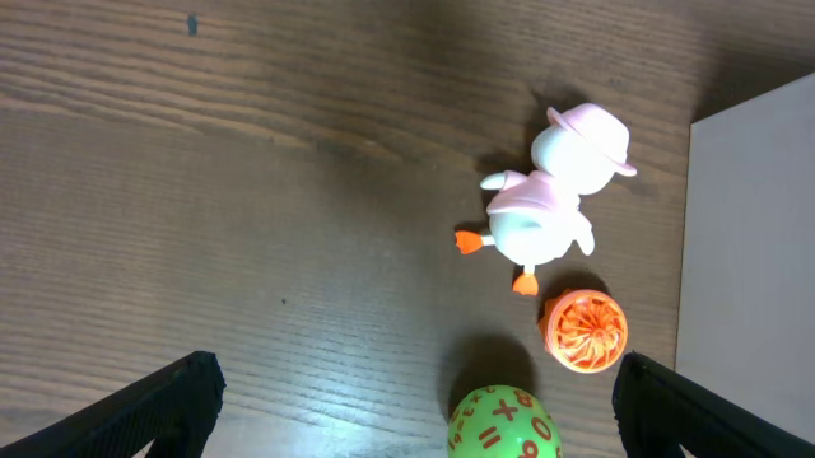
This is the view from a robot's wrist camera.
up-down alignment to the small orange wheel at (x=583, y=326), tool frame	down 9.5 cm
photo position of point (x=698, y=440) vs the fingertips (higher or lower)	lower
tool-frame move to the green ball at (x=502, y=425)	right 5.0 cm; down 11.8 cm; forward 8.0 cm
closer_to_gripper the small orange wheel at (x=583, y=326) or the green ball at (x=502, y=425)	green ball
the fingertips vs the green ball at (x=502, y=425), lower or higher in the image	higher
